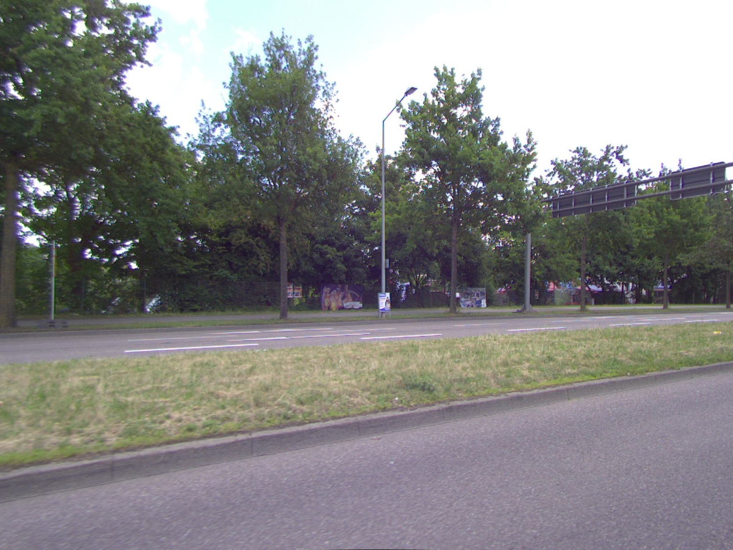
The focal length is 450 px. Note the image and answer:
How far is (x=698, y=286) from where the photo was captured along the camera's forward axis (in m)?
55.1

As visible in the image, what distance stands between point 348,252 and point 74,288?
14.4m

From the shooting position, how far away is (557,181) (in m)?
29.5

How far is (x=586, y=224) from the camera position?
29408mm

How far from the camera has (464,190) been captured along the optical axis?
972 inches

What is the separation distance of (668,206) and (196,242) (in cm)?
3221

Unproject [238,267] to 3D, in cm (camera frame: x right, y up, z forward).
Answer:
(-736, 41, 2625)

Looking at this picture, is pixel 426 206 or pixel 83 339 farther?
pixel 426 206

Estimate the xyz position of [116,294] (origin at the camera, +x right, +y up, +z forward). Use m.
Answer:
(-12.03, -0.89, 22.18)

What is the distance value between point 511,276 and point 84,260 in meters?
34.6

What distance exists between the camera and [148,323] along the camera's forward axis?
16235 mm

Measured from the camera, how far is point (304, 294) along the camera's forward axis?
1142 inches

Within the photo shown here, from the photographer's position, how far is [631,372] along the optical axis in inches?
252

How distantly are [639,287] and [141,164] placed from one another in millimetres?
56056

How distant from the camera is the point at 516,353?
7.35 m

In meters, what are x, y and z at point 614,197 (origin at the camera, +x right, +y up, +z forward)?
(12.68, 3.78, 22.65)

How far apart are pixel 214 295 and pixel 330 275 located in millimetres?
7107

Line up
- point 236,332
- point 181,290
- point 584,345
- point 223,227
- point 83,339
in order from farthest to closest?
point 223,227
point 181,290
point 236,332
point 83,339
point 584,345

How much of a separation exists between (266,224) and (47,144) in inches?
431

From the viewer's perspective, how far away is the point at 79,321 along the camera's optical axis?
56.3 ft

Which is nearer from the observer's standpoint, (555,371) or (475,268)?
(555,371)

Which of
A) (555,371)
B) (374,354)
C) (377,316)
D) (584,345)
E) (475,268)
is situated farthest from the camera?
(475,268)

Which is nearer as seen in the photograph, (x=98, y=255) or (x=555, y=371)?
(x=555, y=371)
